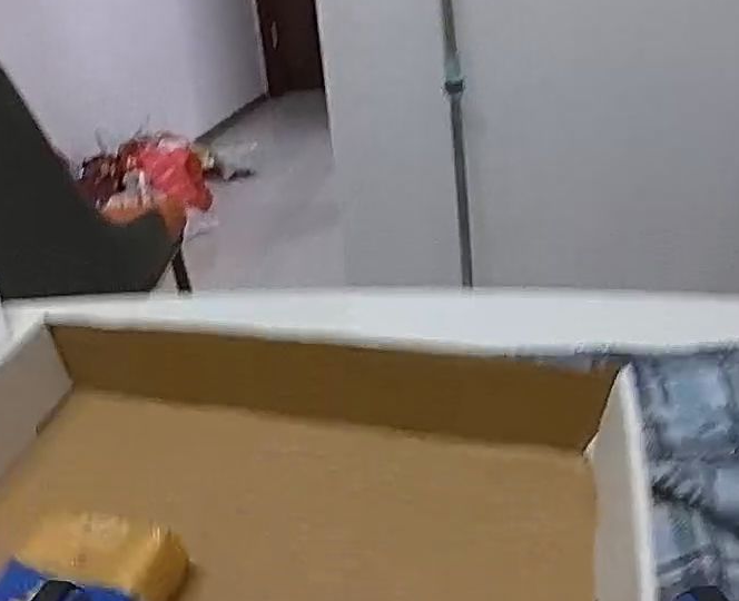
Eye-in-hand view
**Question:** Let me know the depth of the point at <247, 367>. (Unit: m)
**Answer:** 0.259

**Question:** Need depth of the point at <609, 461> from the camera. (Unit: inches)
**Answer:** 8.2

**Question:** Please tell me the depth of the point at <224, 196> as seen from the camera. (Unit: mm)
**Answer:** 2711

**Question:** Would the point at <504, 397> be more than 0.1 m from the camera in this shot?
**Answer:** Yes.

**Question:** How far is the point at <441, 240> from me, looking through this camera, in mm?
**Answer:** 1365

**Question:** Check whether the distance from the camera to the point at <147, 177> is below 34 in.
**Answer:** No.

